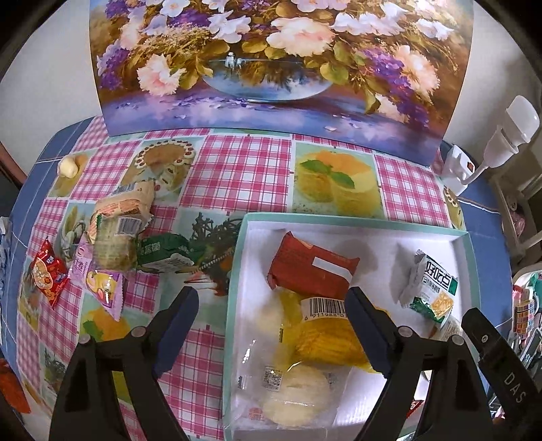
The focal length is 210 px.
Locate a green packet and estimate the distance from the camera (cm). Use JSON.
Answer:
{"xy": [163, 254], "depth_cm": 15.7}

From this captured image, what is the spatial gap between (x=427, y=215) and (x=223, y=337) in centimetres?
29.0

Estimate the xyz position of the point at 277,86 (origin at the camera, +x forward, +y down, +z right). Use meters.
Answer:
(0.219, -0.187, 0.010)

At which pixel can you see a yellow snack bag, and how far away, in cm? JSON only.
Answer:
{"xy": [325, 339], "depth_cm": 12.9}

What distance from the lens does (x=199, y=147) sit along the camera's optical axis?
0.854ft

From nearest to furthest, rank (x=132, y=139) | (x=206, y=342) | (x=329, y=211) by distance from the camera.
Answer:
1. (x=206, y=342)
2. (x=329, y=211)
3. (x=132, y=139)

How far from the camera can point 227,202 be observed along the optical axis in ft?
0.74

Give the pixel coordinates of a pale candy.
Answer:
[69, 165]

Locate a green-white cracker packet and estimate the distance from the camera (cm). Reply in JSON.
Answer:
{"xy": [430, 288], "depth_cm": 15.9}

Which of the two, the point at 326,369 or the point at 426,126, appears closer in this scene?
the point at 326,369

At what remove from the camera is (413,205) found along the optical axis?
0.23 meters

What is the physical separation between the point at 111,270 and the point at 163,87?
0.26 m

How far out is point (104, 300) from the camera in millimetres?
152

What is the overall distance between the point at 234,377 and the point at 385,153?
34.2cm

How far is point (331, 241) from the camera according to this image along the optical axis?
20.5 cm

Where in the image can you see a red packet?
(47, 275)

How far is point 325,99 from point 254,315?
266 mm

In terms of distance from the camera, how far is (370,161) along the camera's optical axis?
0.845 ft

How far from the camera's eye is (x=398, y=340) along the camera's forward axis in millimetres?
64

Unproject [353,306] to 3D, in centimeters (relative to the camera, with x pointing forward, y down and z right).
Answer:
(9.5, 3.7, 4.2)

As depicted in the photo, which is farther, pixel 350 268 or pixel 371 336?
pixel 350 268

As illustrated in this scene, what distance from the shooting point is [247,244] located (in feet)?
0.65

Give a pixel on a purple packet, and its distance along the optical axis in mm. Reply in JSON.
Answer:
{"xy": [102, 285], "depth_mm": 153}
